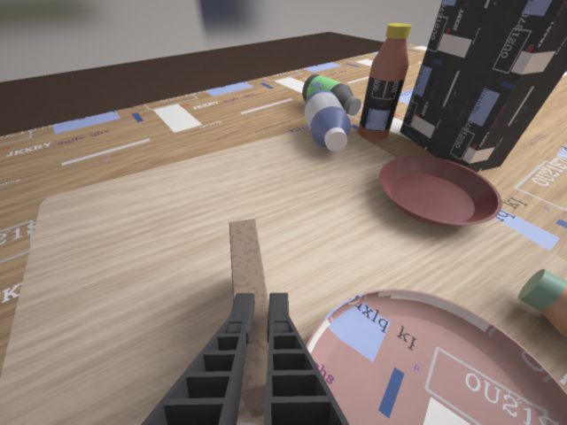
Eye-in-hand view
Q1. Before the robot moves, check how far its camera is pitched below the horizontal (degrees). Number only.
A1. 44

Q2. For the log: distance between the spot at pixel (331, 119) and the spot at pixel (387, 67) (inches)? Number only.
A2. 4

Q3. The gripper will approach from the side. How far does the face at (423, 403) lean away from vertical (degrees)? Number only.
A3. 90

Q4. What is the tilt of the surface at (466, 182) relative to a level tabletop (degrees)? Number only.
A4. 49

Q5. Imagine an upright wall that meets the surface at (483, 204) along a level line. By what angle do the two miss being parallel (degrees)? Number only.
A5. 41

